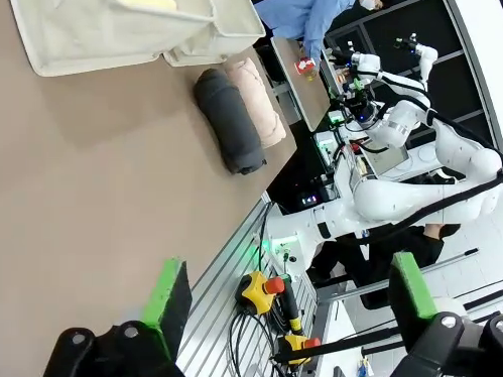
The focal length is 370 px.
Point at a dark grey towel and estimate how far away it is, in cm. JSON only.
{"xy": [219, 98], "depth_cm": 65.7}
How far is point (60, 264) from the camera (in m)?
0.298
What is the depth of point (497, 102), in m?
3.596
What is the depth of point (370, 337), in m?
0.697
